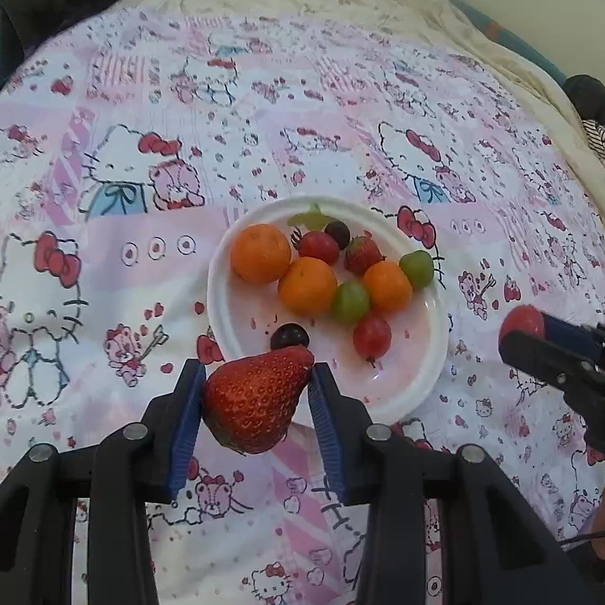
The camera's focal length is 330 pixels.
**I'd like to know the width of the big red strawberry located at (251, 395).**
3.1 cm

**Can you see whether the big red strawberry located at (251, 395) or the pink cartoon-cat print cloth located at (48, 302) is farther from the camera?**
the pink cartoon-cat print cloth

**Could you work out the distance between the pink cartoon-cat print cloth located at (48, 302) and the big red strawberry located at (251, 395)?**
17.8 cm

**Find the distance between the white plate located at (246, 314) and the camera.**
23.8 cm

